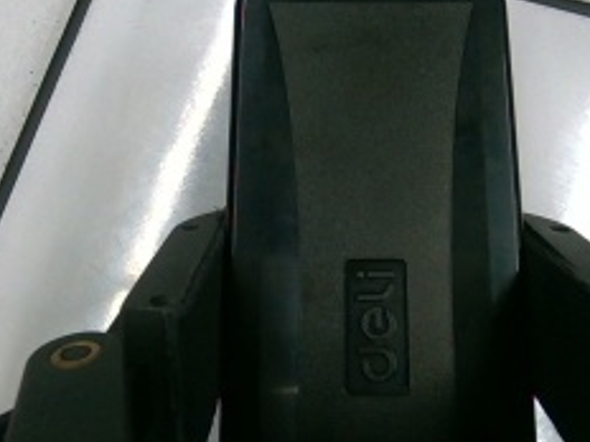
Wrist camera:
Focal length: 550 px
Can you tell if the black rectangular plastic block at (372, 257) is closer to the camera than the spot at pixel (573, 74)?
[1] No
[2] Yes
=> [2] Yes
